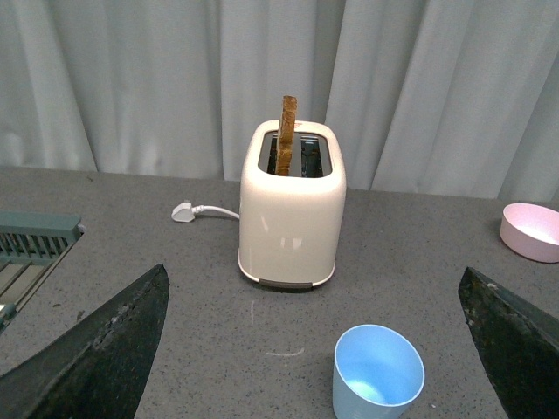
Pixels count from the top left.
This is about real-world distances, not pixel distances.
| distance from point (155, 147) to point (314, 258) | 430 mm |
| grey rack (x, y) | (30, 250) |
